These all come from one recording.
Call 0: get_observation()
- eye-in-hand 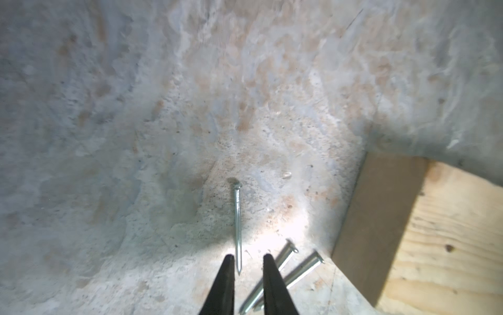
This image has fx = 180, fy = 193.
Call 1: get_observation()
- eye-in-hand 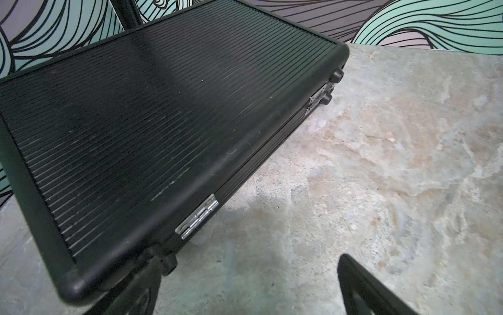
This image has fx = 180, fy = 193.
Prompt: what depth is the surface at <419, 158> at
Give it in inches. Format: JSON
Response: {"value_in": 7.8}

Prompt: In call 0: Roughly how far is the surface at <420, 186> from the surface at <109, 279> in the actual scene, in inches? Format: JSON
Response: {"value_in": 7.2}

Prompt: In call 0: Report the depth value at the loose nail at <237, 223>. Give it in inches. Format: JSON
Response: {"value_in": 4.6}

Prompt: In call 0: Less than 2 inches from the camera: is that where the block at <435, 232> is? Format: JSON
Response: {"value": false}

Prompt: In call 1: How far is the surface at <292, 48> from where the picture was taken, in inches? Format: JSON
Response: {"value_in": 7.8}

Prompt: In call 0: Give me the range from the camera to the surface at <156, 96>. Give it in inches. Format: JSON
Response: {"value_in": 4.0}

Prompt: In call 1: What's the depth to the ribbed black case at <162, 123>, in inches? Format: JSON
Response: {"value_in": 5.5}

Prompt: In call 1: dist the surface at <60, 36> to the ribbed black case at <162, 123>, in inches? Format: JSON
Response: {"value_in": 10.8}

